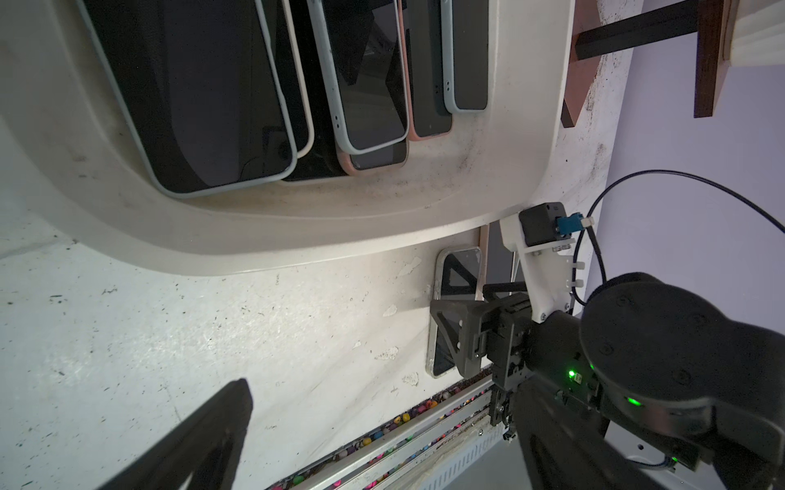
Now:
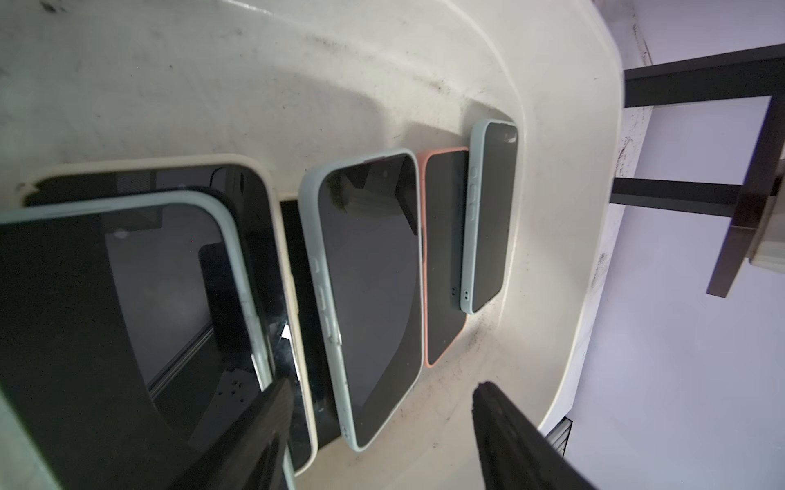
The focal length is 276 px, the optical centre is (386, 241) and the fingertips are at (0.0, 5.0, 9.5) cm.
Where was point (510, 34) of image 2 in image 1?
out of view
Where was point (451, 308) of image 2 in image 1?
[436, 110]
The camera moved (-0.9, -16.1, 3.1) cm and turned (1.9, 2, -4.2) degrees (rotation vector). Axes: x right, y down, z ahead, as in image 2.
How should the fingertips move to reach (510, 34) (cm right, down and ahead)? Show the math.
Match in image 1: out of view, so can't triangulate
Depth by eye ≈ 15.9 cm
Right of the camera ≈ 7.2 cm
Down from the camera ≈ -11.2 cm
From the fingertips = (right, down, depth) - fingertips = (7.2, -11.2, 15.9) - (0.0, 5.0, 9.5) = (7.2, -16.2, 6.4) cm
Between the fingers? no
